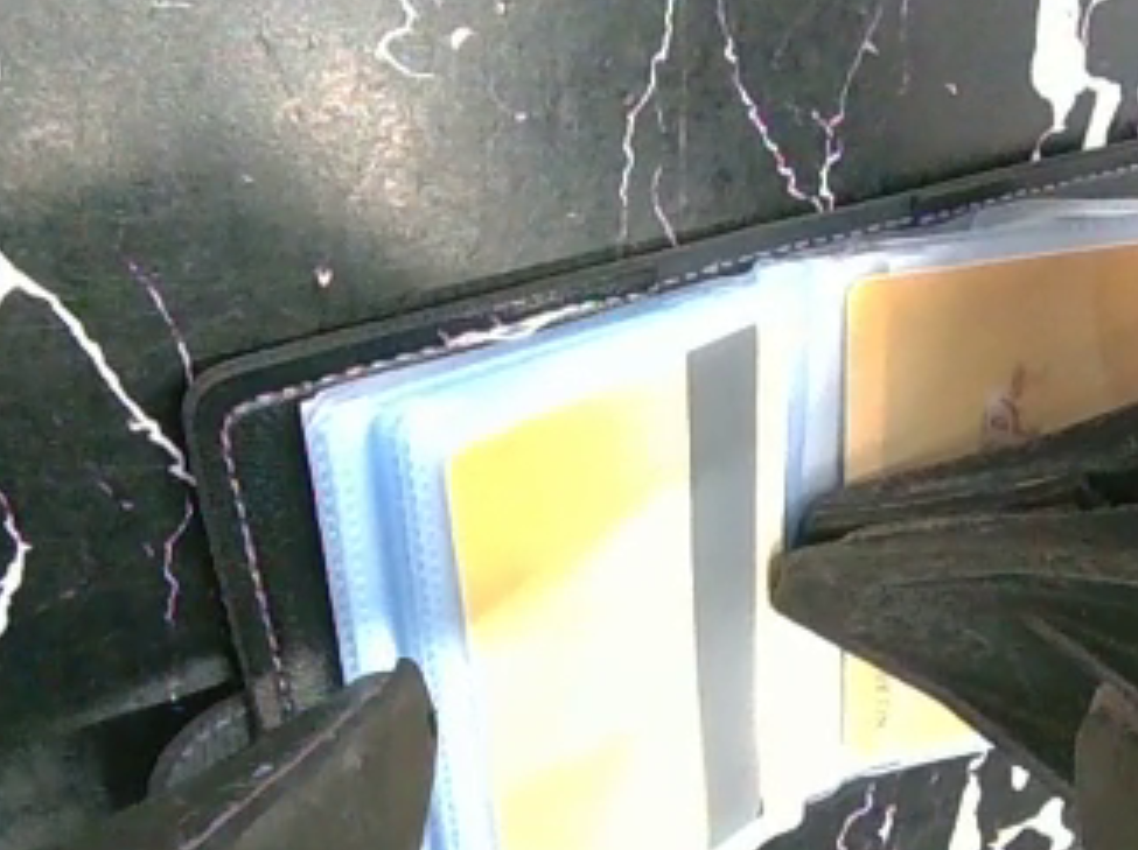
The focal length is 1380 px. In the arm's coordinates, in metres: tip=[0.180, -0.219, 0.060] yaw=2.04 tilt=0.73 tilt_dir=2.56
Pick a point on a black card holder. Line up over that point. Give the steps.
Black card holder: at (246, 438)
Spot straight below the gripper: (586, 569)
Offset right in the picture ≈ -0.034 m
Offset up in the picture ≈ 0.024 m
Picture right, in the arm's axes = (cos(yaw), sin(yaw)) = (cos(2.04), sin(2.04)) = (-0.452, 0.892)
Picture up, in the arm's axes = (-sin(yaw), cos(yaw)) = (-0.892, -0.452)
Move = offset right * picture right + offset up * picture up = -0.034 * (-0.452, 0.892) + 0.024 * (-0.892, -0.452) = (-0.006, -0.041) m
Target = tip + move = (0.180, -0.219) + (-0.006, -0.041) = (0.174, -0.260) m
Length of the move = sqrt((-0.006)^2 + (-0.041)^2) = 0.041 m
Lined up before moving (within 0.02 m)? 0.041 >= 0.02, so no
